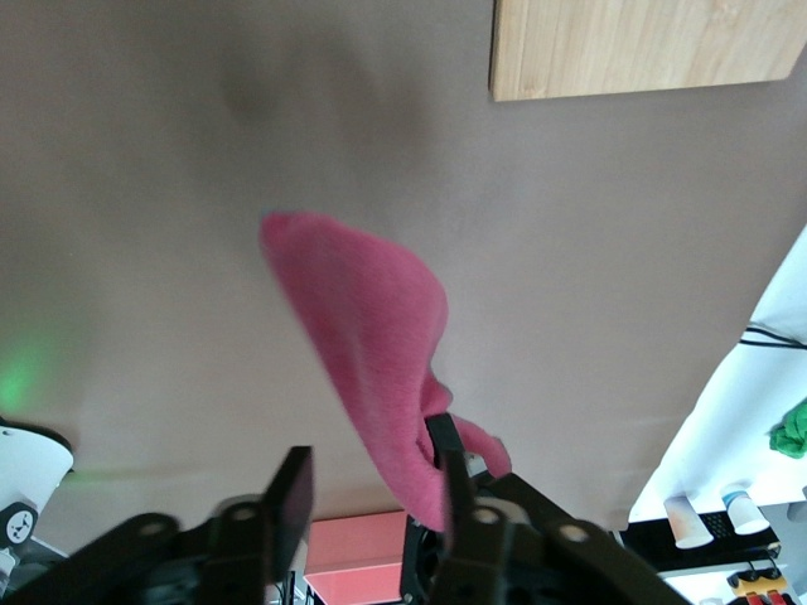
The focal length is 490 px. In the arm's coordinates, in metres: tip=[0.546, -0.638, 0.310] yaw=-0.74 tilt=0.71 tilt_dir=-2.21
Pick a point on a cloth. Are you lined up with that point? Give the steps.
Cloth: at (366, 333)
Going straight down, the gripper lands at: (369, 360)
Gap right in the image ≈ 0.000 m
Gap up in the image ≈ 0.009 m
Image right, in the arm's axes = (cos(yaw), sin(yaw)) = (cos(-0.74), sin(-0.74)) = (0.738, -0.674)
Image up, in the arm's axes = (-sin(yaw), cos(yaw)) = (0.674, 0.738)
Move = gap right × image right + gap up × image up = 0.000 × (0.738, -0.674) + 0.009 × (0.674, 0.738) = (0.006, 0.007) m
Goal = tip + move = (0.546, -0.638) + (0.006, 0.007) = (0.552, -0.631) m
Length of the move = √(0.006² + 0.007²) = 0.009 m
Lined up (within 0.02 m)? 0.009 < 0.02, so yes
